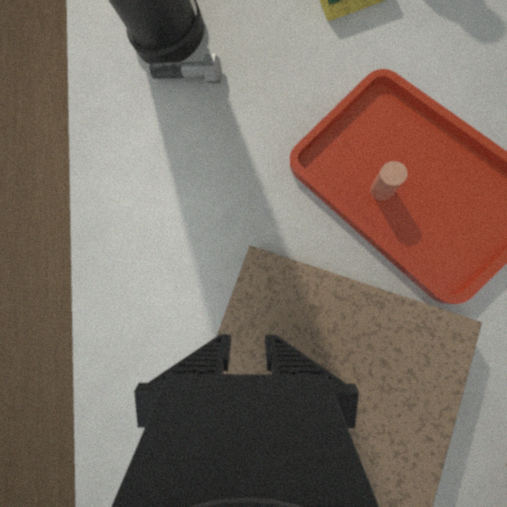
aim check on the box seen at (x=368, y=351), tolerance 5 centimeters No.
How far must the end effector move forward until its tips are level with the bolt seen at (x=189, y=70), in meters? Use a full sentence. The approach-axis offset between the TCP and the bolt seen at (x=189, y=70) is 0.215 meters.
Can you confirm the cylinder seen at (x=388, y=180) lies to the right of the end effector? Yes.
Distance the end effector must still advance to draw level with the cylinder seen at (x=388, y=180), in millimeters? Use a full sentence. Looking down the gripper's axis, the fingertips are behind the cylinder seen at (x=388, y=180) by 106 millimeters.
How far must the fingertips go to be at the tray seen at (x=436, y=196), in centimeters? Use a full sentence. From the fingertips, the distance to the tray seen at (x=436, y=196) comes to 23.1 centimeters.
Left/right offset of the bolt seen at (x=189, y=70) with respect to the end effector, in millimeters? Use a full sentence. The sideways correction needed to align the end effector with the bolt seen at (x=189, y=70) is 64 millimeters to the left.
